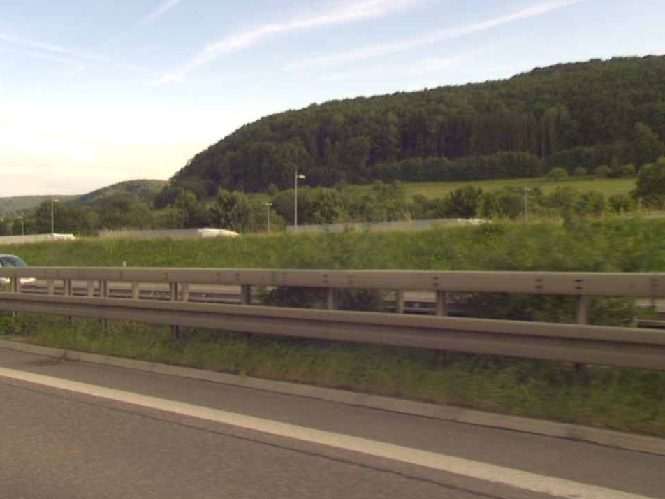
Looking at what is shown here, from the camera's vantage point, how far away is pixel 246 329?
801 cm

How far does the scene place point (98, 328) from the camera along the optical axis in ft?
33.9

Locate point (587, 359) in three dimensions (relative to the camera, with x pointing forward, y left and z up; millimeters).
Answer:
(5866, -2035, -864)

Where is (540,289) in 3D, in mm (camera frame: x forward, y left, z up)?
(6280, -1787, -337)

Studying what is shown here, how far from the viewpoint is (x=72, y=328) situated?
10806mm

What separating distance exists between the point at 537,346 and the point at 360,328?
1844 millimetres

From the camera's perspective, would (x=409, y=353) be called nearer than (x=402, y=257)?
Yes

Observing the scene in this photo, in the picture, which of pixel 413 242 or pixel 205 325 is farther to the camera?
pixel 413 242

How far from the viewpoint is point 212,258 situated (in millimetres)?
38510

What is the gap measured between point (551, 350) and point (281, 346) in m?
3.77

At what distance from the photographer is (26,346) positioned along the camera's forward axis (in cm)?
1045

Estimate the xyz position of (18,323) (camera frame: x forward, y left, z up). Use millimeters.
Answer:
(11860, 5566, -1283)

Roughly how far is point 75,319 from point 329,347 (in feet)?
13.7

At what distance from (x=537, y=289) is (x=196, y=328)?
13.6ft

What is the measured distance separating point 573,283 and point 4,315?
10451 mm

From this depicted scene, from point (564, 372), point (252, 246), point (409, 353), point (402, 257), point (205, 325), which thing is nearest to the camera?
point (564, 372)

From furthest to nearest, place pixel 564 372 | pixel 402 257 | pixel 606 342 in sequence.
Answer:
pixel 402 257 > pixel 564 372 > pixel 606 342

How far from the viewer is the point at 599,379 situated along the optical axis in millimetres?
6316

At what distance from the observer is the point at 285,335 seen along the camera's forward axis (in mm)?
7674

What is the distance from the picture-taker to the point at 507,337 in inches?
251

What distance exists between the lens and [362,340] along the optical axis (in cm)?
709

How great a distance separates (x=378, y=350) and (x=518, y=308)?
1.47 metres
